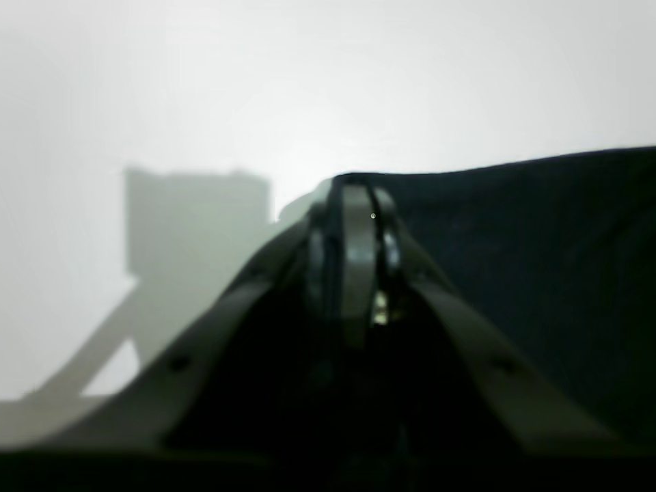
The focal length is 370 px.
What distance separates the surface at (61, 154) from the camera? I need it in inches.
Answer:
Roughly 4.6 inches.
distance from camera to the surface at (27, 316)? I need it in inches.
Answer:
Roughly 4.8 inches.
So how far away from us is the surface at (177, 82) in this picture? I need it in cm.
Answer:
Roughly 11.7 centimeters.
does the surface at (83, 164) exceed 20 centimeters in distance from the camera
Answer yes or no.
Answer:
No.
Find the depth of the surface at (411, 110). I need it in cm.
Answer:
Roughly 12.5 centimeters.
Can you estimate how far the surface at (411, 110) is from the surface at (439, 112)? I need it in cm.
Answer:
Roughly 1.0 centimeters.
